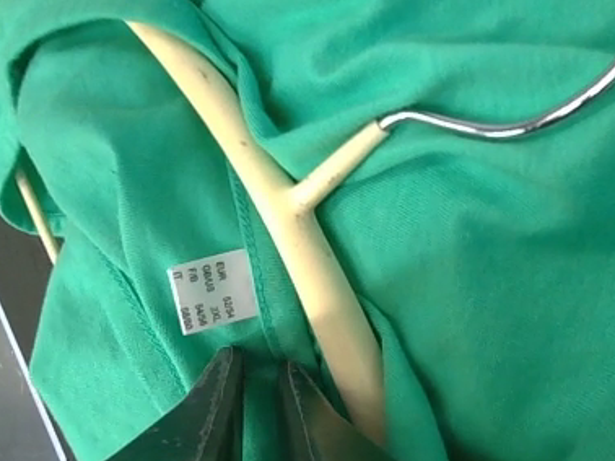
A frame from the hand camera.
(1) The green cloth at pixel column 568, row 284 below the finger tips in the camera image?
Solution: No.
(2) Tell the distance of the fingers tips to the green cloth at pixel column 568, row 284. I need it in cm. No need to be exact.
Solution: 7 cm.
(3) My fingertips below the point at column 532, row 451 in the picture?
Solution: No.
